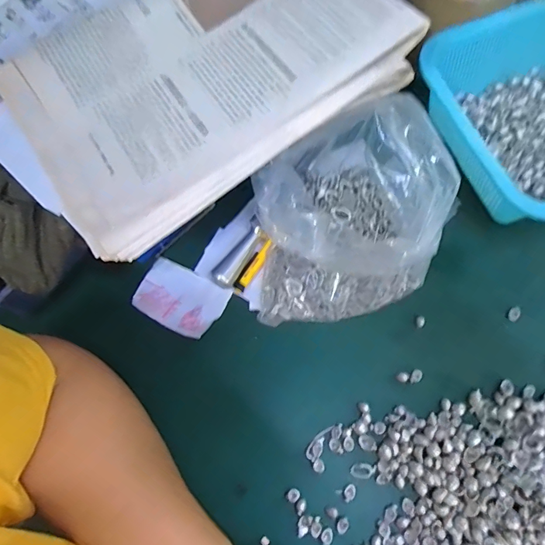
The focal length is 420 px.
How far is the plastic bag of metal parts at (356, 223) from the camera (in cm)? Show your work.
Endpoints: (357, 106), (357, 316)
Physical span: about 17.3 cm
Apparent span = 316 - 106 = 210 px
Depth = focal length * physical span / apparent span = 420 * 17.3 / 210 = 34.6 cm
